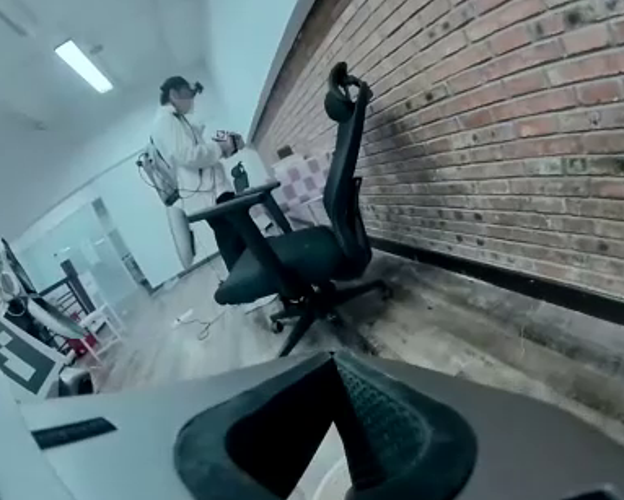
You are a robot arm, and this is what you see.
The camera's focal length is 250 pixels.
How far is the surface at (421, 103) from where the picture was taken? (in feet) 2.5
How far is the surface at (191, 21) from where the picture was taken? (in feet) 7.6
How far is the surface at (369, 160) from where the picture was taken? (in feet) 4.1
How far is the surface at (175, 277) from where the picture was taken? (in feet) 13.1
